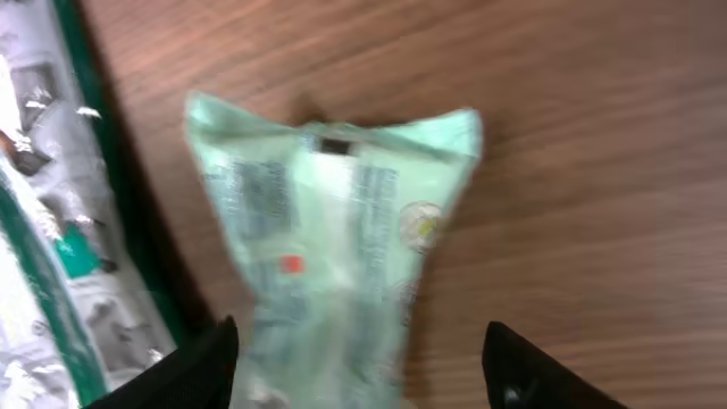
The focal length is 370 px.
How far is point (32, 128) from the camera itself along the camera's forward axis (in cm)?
14.3

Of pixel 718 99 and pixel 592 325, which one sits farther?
pixel 592 325

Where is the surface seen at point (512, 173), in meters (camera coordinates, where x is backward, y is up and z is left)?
(-0.116, 0.010, -0.048)

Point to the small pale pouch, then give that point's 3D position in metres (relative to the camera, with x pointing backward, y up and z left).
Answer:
(331, 228), at (-0.099, -0.007, 0.008)

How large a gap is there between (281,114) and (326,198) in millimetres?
49

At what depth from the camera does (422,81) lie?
11.6 centimetres

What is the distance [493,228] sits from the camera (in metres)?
0.12

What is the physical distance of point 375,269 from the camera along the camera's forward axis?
0.10m

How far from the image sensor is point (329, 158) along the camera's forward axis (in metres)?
0.10

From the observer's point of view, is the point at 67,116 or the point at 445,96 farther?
the point at 67,116

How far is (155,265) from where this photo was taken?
0.15m

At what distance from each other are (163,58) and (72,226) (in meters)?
0.08

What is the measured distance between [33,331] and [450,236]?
20.1 cm

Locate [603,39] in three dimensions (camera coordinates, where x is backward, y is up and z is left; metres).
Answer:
(-0.102, 0.046, -0.068)

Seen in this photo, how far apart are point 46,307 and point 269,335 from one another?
137 millimetres

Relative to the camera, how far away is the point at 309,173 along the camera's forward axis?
98 millimetres

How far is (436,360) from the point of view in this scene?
0.452ft

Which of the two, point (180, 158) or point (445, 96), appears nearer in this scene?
point (445, 96)
